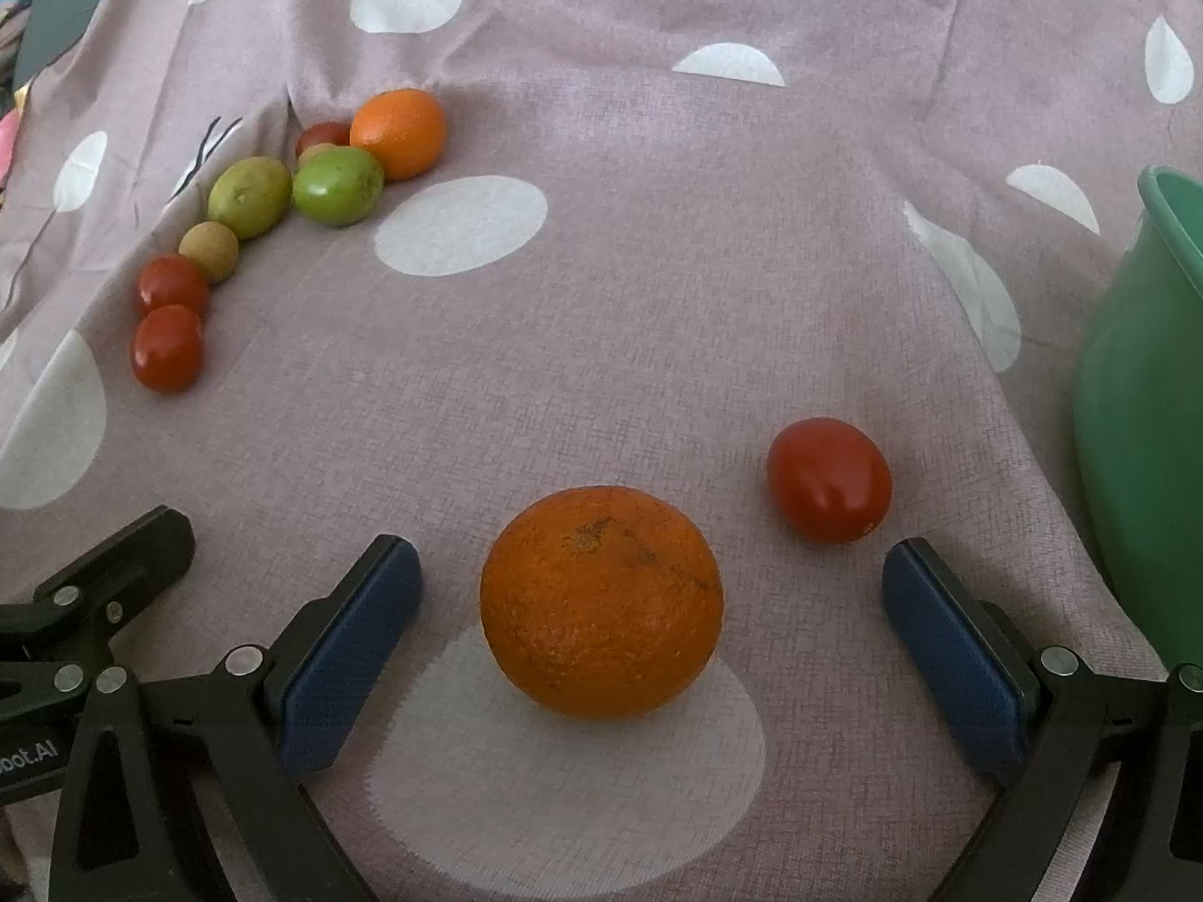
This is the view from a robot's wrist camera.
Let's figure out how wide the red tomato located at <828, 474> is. 0.024 m
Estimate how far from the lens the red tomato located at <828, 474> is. 0.109 m
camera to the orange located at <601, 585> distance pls 0.076 m
